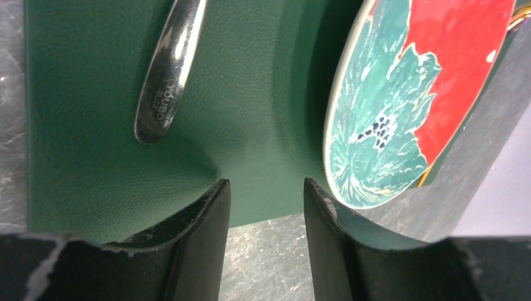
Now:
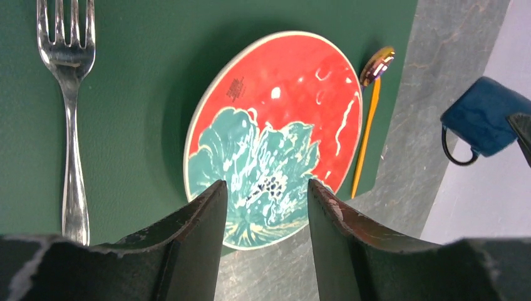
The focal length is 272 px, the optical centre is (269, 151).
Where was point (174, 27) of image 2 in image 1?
out of view
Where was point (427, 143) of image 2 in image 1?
[501, 114]
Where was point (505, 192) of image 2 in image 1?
out of view
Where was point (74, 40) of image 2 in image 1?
out of view
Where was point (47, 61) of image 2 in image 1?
out of view
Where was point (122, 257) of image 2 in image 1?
on the gripper
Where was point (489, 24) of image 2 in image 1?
out of view
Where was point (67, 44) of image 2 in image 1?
out of view
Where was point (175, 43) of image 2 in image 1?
out of view
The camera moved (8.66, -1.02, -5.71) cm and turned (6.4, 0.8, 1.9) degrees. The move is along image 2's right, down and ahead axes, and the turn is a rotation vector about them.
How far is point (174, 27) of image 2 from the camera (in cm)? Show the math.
Match in image 1: out of view, so can't triangulate
Depth by eye ≈ 18.8 cm
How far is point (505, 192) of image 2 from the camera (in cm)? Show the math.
Match in image 1: out of view, so can't triangulate
Depth by eye ≈ 61.9 cm
